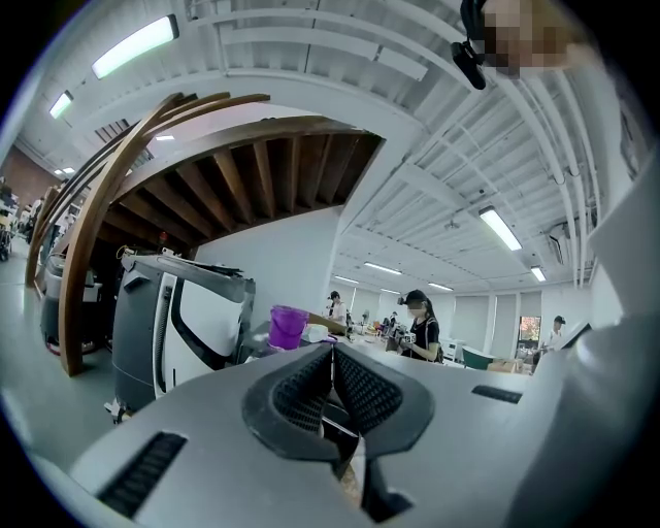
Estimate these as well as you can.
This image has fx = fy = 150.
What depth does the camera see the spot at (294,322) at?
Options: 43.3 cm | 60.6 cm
60.6 cm
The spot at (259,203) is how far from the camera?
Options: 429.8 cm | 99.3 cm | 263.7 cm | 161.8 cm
161.8 cm
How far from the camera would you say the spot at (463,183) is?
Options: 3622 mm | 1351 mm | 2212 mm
1351 mm
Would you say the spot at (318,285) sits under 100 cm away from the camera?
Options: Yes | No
No
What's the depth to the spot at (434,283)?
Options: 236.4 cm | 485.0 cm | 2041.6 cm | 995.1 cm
485.0 cm
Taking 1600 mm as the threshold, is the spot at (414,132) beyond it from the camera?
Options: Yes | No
No
